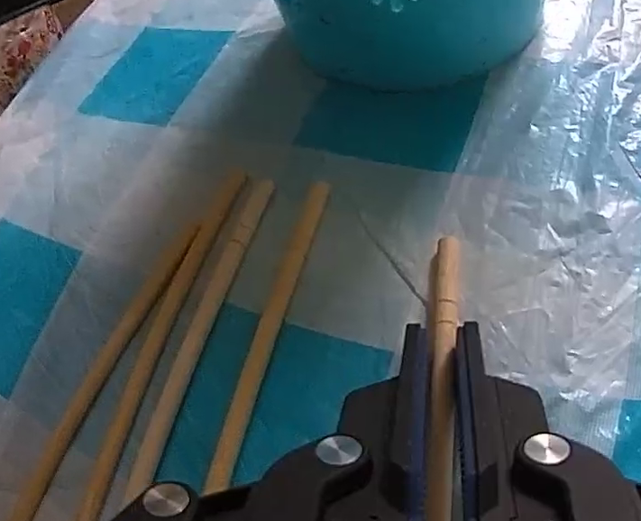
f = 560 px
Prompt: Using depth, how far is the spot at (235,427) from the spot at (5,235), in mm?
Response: 133

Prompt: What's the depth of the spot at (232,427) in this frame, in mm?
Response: 137

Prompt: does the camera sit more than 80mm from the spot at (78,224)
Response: Yes

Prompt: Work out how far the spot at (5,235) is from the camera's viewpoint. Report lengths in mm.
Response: 200

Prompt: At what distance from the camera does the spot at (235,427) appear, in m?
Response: 0.137

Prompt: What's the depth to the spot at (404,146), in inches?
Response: 6.7

